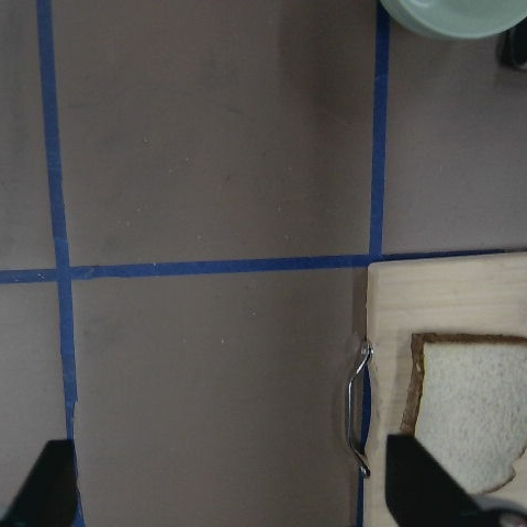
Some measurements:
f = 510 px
What tool-frame translation puts the tip on the pale rectangular wooden cutting board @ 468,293 (cm)?
=> 20.0 right, 0.9 up, 23.1 forward
How far is the bread displaced sideways from the gripper fingers (cm)?
=> 20.5 right
Forward distance along the tool axis, fingertips to the bread (cm)? Just the number.
=> 22.5
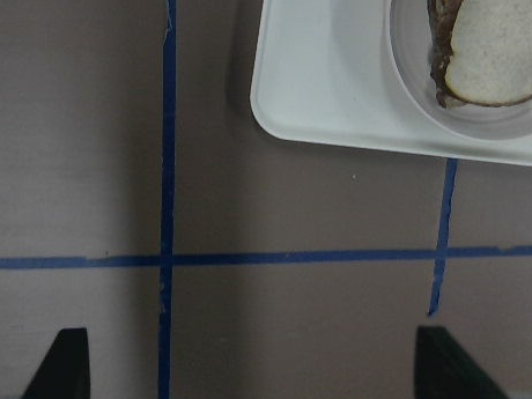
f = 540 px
What tool-frame translation puts the tip on the bread @ 501,22 (cm)?
=> 20.0 right, 12.3 up, 24.5 forward
